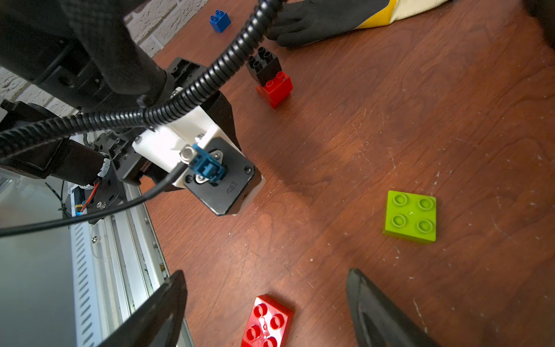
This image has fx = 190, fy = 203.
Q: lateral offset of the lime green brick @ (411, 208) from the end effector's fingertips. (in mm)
right by 110
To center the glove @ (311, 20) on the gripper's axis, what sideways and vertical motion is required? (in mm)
right by 59 and up by 141
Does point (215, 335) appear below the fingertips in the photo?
yes
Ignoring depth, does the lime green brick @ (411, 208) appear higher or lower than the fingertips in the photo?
higher
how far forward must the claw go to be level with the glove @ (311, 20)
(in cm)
27.3
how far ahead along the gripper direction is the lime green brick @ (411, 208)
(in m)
0.060
